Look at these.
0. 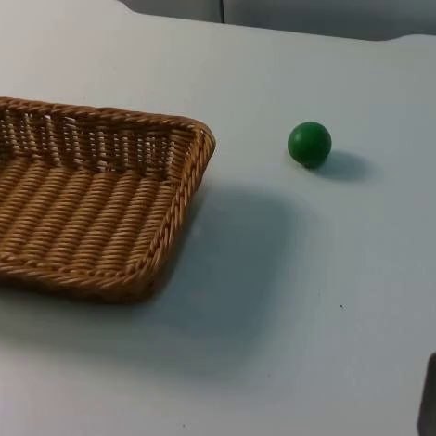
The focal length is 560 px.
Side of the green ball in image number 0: right.
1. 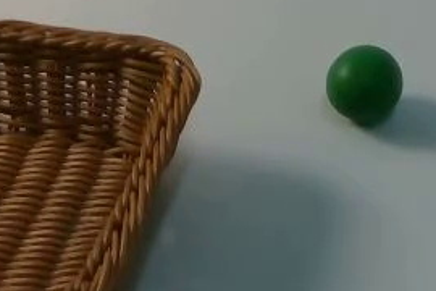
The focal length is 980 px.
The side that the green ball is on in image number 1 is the right.
